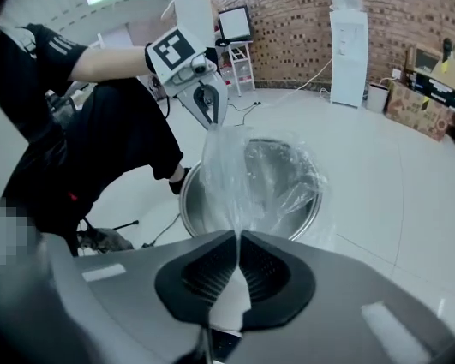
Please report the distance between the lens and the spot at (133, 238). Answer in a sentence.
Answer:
The range from the camera to the spot at (133, 238) is 0.577m.
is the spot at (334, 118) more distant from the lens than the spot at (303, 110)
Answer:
No
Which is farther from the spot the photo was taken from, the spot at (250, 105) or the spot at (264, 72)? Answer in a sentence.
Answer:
When the spot at (250, 105) and the spot at (264, 72) are compared by camera distance, the farther is the spot at (264, 72).
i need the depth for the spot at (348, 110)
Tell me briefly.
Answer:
Measured from the camera, the spot at (348, 110) is 0.716m away.
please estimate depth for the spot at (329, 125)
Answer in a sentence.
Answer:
The distance from the camera to the spot at (329, 125) is 0.666m.
